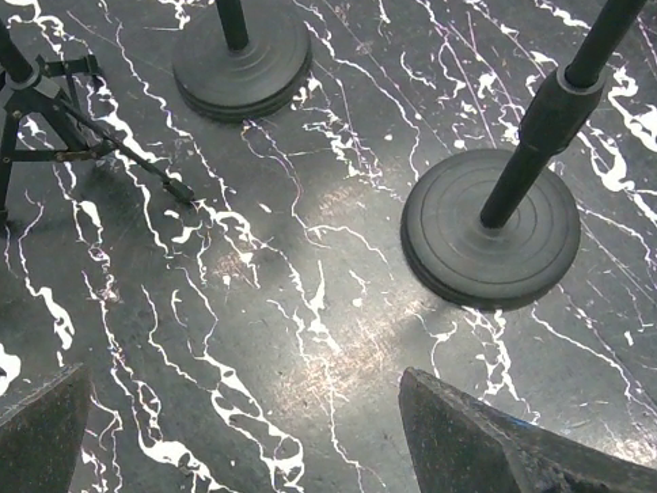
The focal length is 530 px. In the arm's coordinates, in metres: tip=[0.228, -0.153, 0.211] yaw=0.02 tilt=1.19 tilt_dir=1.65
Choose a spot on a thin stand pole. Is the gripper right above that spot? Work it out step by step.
Thin stand pole: pixel (566, 99)
Where the gripper would land: (290, 440)
Offset right in the picture ≈ 0.124 m
Offset up in the picture ≈ 0.123 m
Picture right, in the arm's axes = (cos(yaw), sin(yaw)) = (cos(0.02), sin(0.02)) = (1.000, 0.020)
Picture up, in the arm's axes = (-sin(yaw), cos(yaw)) = (-0.020, 1.000)
Move = offset right · picture right + offset up · picture up = 0.124 · (1.000, 0.020) + 0.123 · (-0.020, 1.000) = (0.122, 0.125) m
New position = tip + move = (0.228, -0.153) + (0.122, 0.125) = (0.350, -0.028) m
Distance to move = √(0.122² + 0.125²) = 0.175 m
Lined up (within 0.02 m)? 0.175 ≥ 0.02, so no
